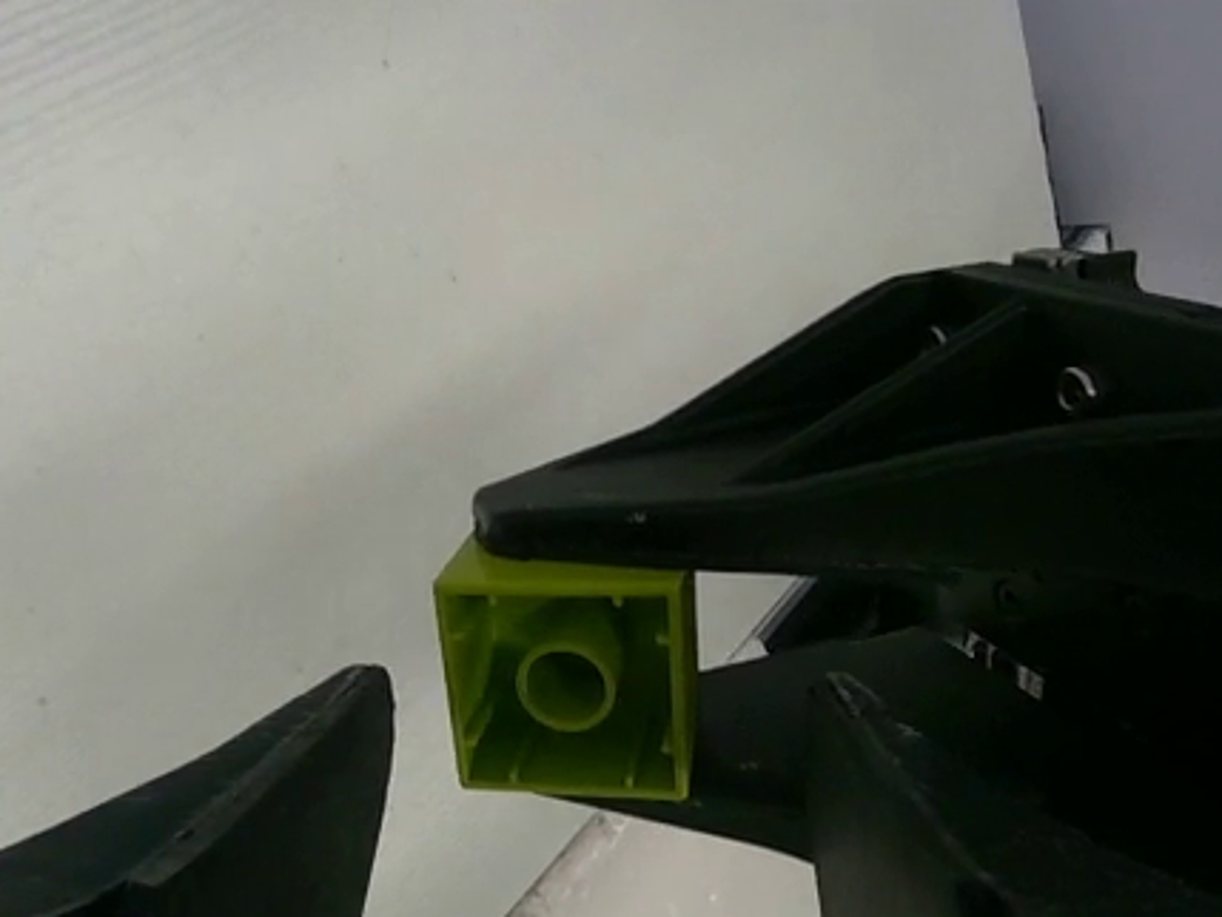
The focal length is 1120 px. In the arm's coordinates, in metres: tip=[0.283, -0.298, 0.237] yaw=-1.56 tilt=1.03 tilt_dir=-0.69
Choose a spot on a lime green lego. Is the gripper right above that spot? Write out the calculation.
Lime green lego: at (565, 682)
Going straight down, the gripper lands at: (30, 537)
Error right in the image ≈ -0.002 m
Error up in the image ≈ 0.002 m
Image right, in the arm's axes = (cos(yaw), sin(yaw)) = (cos(-1.56), sin(-1.56)) = (0.011, -1.000)
Image up, in the arm's axes = (-sin(yaw), cos(yaw)) = (1.000, 0.011)
Move = error right × image right + error up × image up = -0.002 × (0.011, -1.000) + 0.002 × (1.000, 0.011) = (0.002, 0.002) m
Target = tip + move = (0.283, -0.298) + (0.002, 0.002) = (0.285, -0.296) m
Distance to move = √(0.002² + 0.002²) = 0.003 m
Lined up (within 0.02 m)? 0.003 < 0.02, so yes
